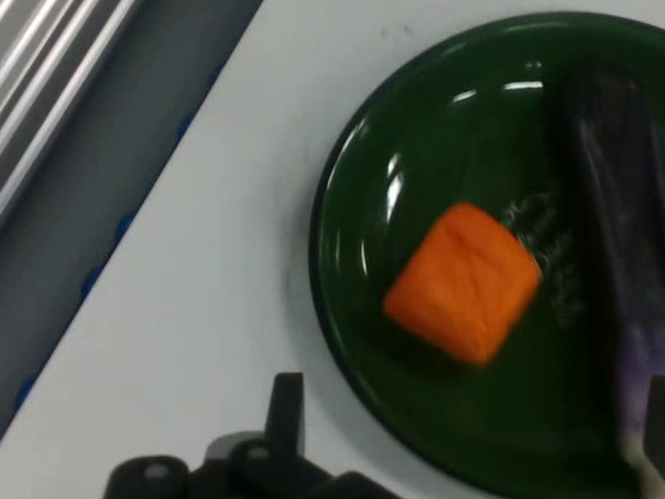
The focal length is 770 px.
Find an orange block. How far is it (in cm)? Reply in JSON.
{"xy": [466, 286], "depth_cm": 31.2}
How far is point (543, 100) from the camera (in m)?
0.366
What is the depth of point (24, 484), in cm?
35.1
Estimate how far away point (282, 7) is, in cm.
39.9
